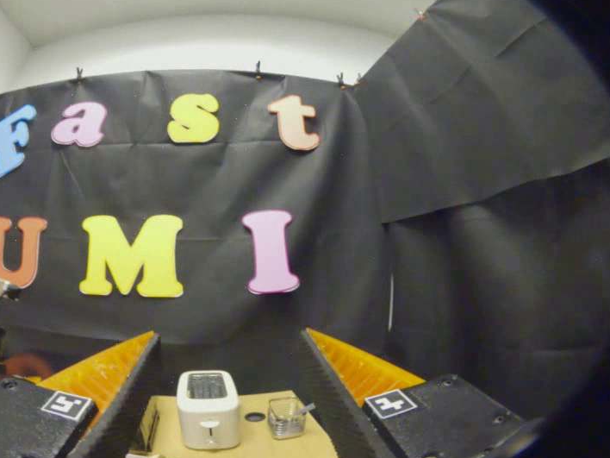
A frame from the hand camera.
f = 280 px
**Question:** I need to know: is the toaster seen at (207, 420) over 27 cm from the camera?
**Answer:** Yes

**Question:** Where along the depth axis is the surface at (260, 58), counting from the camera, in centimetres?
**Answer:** 109.8

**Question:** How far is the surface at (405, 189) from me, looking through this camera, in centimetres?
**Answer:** 89.4

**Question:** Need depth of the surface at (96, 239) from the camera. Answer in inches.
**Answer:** 27.8

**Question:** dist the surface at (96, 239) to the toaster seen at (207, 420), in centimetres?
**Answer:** 70.8

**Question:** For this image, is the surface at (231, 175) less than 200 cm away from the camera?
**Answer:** Yes

